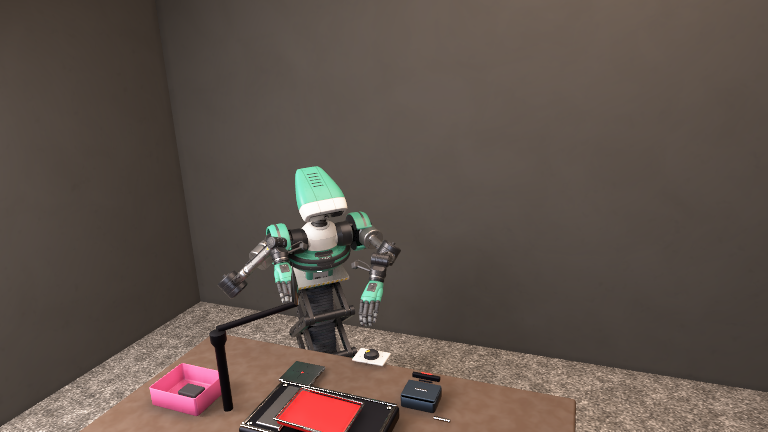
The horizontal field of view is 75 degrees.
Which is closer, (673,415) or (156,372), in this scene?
(673,415)

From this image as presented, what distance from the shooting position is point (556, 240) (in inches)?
119.42

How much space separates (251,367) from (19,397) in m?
1.899

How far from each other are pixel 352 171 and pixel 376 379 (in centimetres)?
181.6

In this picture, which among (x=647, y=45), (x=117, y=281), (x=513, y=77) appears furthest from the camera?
(x=117, y=281)

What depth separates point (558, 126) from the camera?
285.1cm

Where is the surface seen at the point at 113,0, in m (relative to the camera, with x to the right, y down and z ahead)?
(-1.766, -1.407, 3.269)

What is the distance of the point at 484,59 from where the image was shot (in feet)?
9.495

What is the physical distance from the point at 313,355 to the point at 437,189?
1.548 metres

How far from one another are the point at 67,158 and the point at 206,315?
1572 mm

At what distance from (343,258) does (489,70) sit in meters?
1.399

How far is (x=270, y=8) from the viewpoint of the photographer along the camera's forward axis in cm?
328.2

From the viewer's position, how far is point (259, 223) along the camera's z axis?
3799 millimetres

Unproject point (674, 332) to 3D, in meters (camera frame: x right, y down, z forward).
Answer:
(1.703, 0.683, 2.935)

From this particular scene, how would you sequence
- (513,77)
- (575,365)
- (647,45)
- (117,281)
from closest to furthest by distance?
(647,45) → (513,77) → (575,365) → (117,281)

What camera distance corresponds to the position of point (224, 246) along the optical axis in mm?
3987

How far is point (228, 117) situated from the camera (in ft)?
11.926

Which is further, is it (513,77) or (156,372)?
(156,372)

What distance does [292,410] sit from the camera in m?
1.561

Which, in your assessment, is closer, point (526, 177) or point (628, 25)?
point (628, 25)

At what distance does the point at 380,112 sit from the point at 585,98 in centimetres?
121.9

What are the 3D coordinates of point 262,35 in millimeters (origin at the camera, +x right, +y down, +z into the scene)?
(-815, -1210, 3357)

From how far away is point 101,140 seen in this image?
325.8cm
